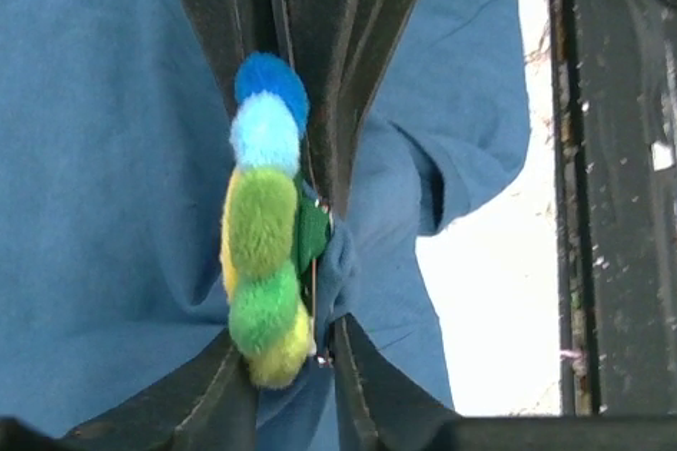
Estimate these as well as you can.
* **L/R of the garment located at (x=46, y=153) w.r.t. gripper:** Left.
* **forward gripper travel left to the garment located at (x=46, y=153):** 0.09 m.
